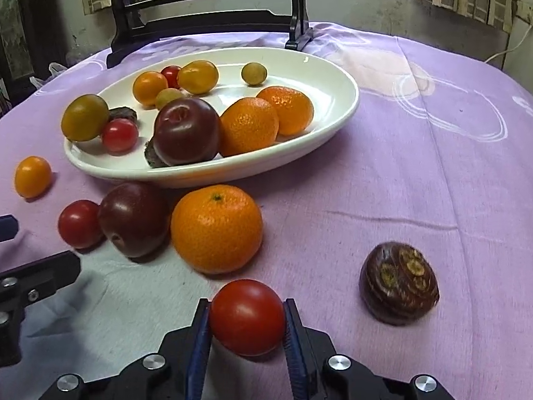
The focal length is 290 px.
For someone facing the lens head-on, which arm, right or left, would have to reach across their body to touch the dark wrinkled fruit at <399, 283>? right
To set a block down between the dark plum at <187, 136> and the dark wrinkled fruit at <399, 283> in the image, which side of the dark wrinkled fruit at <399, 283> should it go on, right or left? left
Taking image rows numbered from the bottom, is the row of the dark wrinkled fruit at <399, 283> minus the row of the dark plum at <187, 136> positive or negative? negative
